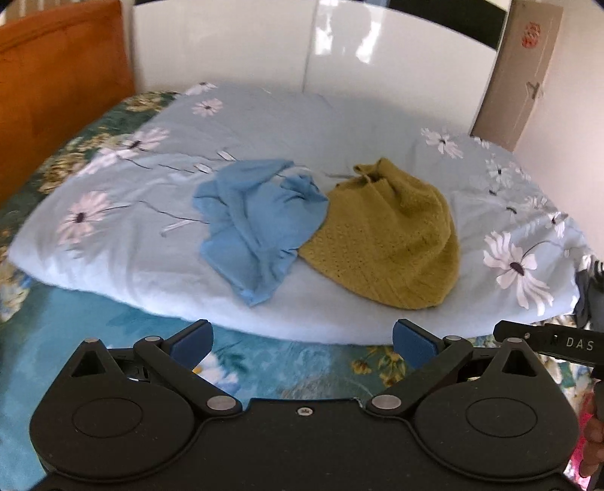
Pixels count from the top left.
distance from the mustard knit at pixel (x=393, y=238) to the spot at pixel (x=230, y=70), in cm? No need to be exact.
135 centimeters
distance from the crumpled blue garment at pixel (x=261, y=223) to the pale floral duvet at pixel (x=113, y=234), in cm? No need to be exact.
28 centimeters
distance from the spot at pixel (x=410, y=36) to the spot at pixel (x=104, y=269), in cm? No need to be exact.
159 centimeters
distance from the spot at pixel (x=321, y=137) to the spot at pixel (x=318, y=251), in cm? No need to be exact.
53 centimeters
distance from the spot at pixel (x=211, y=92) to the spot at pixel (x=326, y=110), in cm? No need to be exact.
50 centimeters
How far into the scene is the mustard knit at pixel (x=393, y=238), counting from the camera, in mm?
443 millimeters
